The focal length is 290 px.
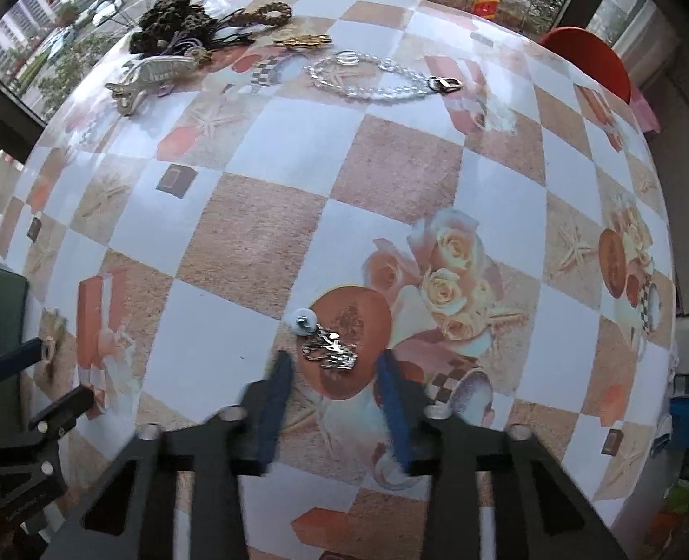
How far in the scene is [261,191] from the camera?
14.4cm

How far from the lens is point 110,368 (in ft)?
0.399

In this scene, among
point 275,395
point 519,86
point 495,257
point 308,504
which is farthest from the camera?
point 519,86

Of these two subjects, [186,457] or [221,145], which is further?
[221,145]

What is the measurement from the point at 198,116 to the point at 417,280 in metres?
0.178

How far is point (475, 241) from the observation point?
0.140 meters

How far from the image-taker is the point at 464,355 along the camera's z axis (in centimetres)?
12.8

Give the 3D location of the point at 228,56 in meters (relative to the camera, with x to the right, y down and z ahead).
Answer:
(-0.095, -0.191, 0.172)

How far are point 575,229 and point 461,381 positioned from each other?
13.0 centimetres

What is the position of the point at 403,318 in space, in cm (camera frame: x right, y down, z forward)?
(2.8, 1.8, 13.2)

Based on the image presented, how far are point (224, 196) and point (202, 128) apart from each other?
2.48 inches

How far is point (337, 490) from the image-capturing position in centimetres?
11.3

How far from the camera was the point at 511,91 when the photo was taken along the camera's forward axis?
0.557 ft

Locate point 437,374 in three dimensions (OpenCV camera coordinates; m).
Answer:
(0.045, 0.045, 0.126)

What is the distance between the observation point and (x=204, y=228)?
0.139 m

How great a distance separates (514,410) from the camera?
12.2 centimetres

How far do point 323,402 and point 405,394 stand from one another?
0.164 feet

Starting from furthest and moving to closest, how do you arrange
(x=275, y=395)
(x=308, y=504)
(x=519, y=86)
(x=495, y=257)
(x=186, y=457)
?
(x=519, y=86), (x=495, y=257), (x=308, y=504), (x=275, y=395), (x=186, y=457)

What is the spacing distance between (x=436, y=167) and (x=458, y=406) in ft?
0.422

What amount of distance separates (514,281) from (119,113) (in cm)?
32.7

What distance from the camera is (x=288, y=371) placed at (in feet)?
0.373

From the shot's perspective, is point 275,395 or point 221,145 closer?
point 275,395

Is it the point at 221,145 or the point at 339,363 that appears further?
the point at 221,145
